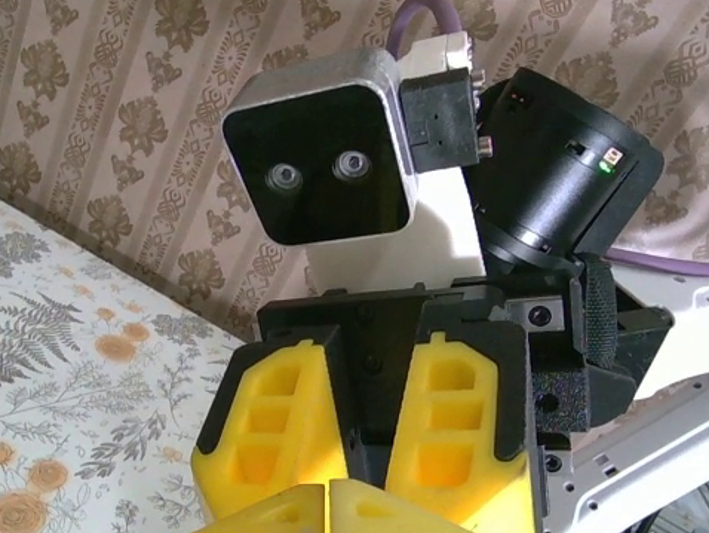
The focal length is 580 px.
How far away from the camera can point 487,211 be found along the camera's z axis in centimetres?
22.1

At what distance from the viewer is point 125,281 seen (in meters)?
0.69

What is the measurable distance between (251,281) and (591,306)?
549 millimetres

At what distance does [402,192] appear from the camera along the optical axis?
0.486ft

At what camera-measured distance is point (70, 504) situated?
40.3 cm

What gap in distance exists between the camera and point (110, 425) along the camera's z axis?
0.48 m

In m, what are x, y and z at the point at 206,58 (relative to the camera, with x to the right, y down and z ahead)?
(-0.170, -0.238, 0.666)

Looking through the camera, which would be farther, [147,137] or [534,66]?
[147,137]

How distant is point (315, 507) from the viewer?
0.08 metres

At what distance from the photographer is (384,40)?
633mm

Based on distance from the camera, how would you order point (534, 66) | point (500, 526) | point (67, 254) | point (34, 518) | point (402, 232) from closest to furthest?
point (500, 526) < point (402, 232) < point (34, 518) < point (534, 66) < point (67, 254)

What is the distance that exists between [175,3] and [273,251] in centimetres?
30.3

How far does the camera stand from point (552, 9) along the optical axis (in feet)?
1.97

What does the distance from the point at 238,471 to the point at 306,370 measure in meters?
0.03

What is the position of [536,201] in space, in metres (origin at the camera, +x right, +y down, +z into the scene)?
(0.066, -0.023, 0.216)

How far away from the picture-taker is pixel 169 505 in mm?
446

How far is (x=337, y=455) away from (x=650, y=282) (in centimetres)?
22.8

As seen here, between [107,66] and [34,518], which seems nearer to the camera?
[34,518]

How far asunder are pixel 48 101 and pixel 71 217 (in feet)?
0.49

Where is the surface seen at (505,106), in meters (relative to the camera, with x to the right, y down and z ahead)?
(0.056, -0.060, 0.224)

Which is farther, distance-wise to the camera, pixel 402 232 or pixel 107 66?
pixel 107 66

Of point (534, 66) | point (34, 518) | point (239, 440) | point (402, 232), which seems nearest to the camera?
point (239, 440)

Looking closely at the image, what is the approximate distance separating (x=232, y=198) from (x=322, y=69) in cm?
58.4
